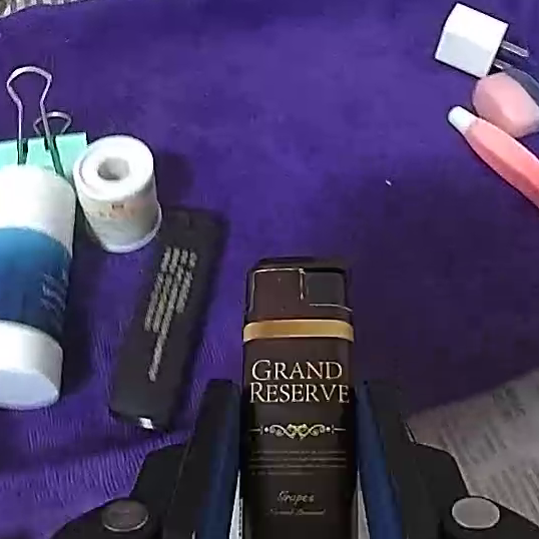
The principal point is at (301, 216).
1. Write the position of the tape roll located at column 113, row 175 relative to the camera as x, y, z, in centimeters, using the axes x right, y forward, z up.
[-6.5, 21.4, 2.3]
